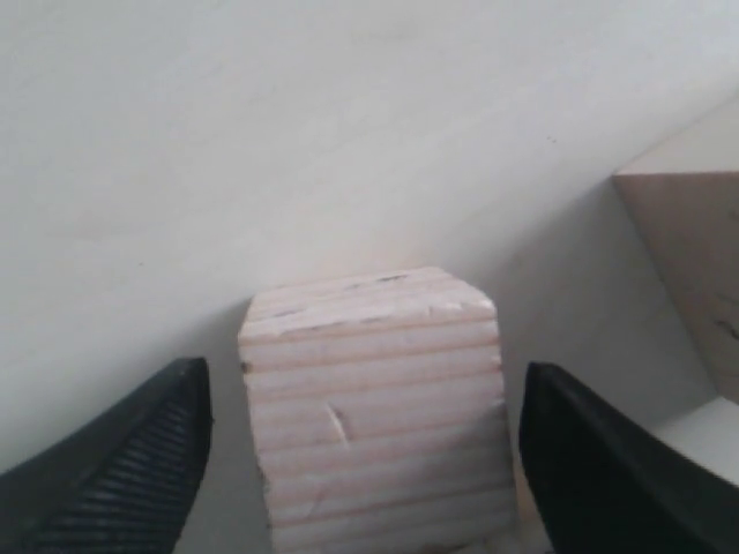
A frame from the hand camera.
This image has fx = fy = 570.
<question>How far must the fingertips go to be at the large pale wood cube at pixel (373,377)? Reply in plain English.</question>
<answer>From the fingertips, the distance to the large pale wood cube at pixel (373,377) comes to 13 millimeters.</answer>
